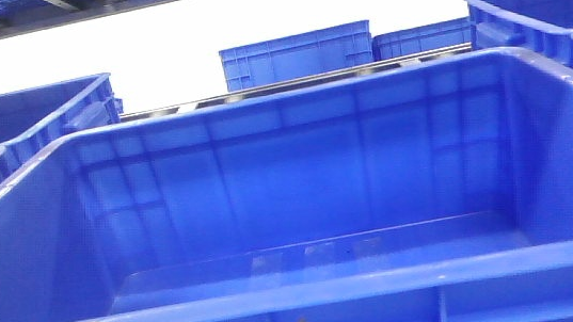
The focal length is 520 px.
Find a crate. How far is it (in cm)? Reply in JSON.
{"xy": [337, 47], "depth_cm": 133.3}
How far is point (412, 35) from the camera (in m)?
1.58
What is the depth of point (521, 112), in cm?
42.9
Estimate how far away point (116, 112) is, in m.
0.75
